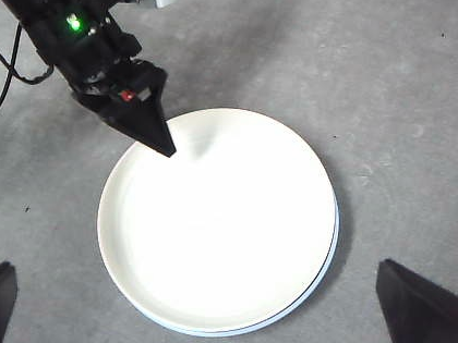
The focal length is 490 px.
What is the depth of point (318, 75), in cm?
51.5
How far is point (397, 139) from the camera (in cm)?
45.4
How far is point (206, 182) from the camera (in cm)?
45.8
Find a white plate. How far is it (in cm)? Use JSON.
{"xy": [217, 231], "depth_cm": 43.5}
